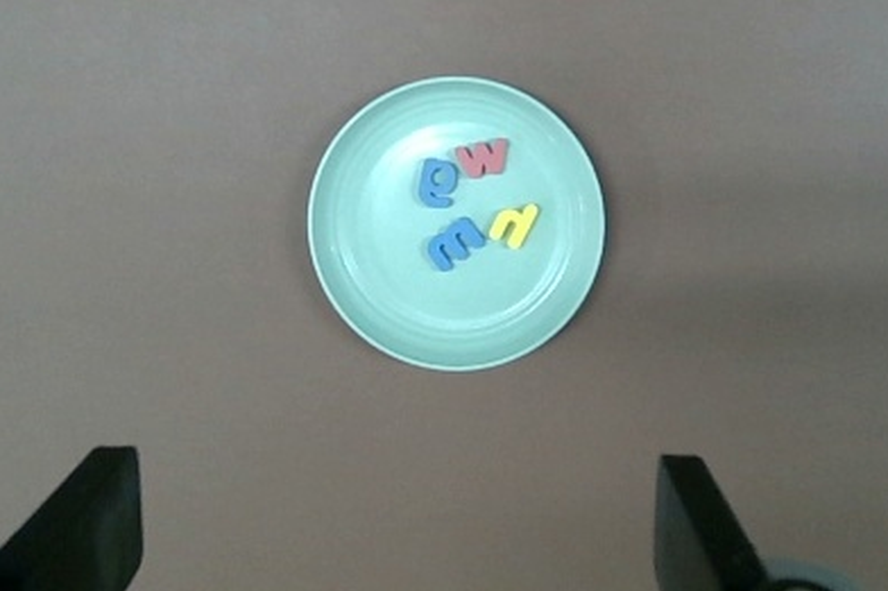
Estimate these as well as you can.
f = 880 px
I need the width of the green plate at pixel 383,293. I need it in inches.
8.0 in.
